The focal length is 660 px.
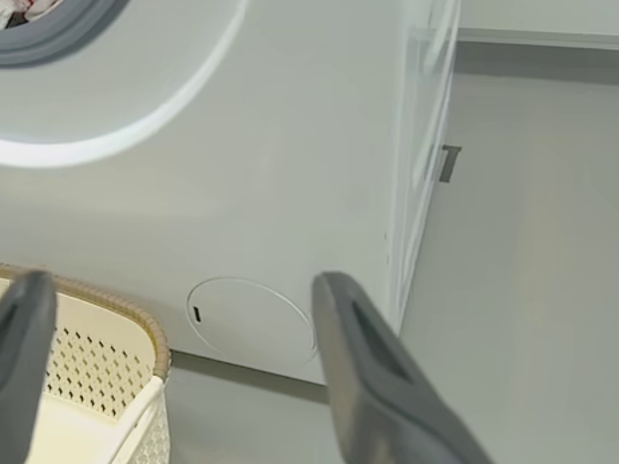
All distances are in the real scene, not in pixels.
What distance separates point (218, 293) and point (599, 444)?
29.3 cm

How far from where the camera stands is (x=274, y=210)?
0.422 meters

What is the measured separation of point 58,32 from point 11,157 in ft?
0.364

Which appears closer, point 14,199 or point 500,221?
point 14,199

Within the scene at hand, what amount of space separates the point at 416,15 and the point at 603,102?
0.627 metres

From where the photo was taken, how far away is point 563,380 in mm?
571

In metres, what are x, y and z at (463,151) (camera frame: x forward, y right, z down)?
(0.822, 0.172, -0.093)

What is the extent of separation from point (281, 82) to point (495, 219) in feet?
1.380

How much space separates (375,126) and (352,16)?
6.2cm

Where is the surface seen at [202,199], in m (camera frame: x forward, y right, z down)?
(0.429, -0.069, -0.021)

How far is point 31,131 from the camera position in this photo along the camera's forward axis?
0.445 m

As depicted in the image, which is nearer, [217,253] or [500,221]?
[217,253]

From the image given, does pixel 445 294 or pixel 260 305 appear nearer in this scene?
pixel 260 305

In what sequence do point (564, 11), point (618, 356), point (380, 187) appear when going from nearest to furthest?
point (380, 187)
point (618, 356)
point (564, 11)

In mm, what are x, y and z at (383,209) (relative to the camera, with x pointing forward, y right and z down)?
(403, 41, -13)

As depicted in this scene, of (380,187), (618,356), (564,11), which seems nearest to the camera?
(380,187)

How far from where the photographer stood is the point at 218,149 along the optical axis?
1.313ft

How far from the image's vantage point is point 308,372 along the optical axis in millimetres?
521

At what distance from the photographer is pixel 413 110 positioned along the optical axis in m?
0.406

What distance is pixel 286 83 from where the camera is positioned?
36.2 cm

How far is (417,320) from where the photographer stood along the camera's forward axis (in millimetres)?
616

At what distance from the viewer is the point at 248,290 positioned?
474mm

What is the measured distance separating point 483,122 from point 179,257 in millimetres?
524
